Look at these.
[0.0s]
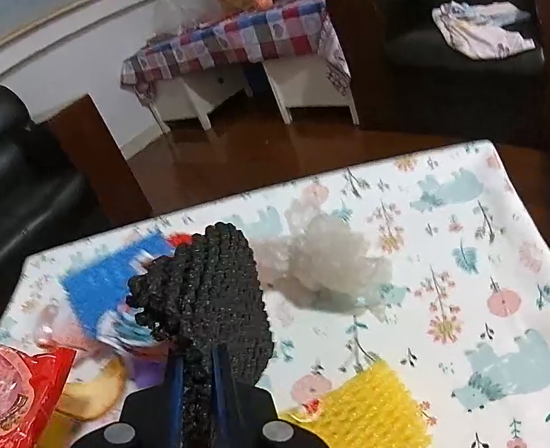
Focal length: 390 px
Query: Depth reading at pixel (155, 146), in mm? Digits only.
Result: 2125
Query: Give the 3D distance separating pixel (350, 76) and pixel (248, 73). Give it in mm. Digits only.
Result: 1037
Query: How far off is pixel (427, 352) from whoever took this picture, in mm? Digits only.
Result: 200
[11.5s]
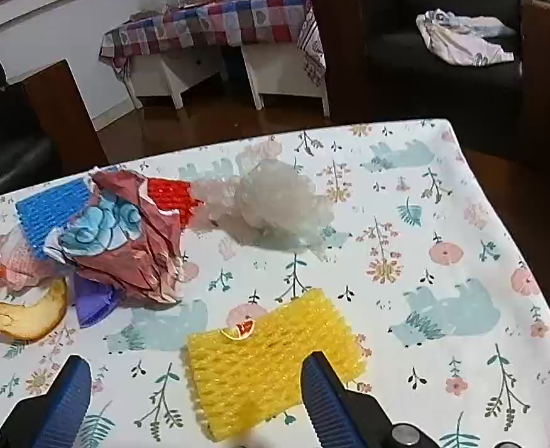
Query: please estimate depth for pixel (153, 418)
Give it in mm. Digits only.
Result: 168
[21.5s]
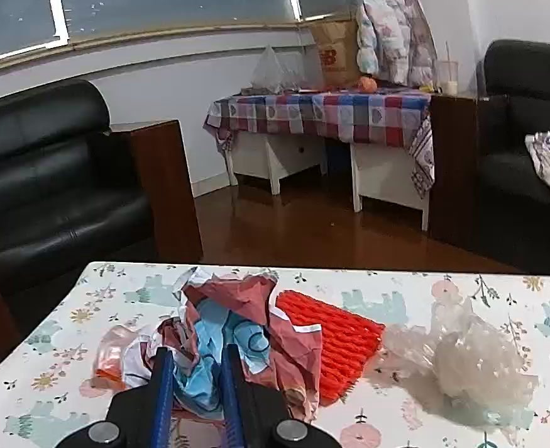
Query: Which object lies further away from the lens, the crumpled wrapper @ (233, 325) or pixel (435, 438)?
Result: pixel (435, 438)
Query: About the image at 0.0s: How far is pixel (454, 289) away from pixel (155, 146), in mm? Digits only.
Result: 2111
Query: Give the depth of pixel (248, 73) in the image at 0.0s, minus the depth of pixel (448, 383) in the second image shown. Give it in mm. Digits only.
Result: 2048
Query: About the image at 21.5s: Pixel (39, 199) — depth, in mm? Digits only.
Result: 1280
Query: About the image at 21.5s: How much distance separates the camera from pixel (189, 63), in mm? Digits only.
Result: 1953
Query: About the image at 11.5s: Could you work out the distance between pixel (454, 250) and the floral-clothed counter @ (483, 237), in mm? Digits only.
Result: 25
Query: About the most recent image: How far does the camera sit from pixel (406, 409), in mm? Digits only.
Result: 198
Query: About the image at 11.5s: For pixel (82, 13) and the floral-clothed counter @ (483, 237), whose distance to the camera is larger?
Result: pixel (82, 13)
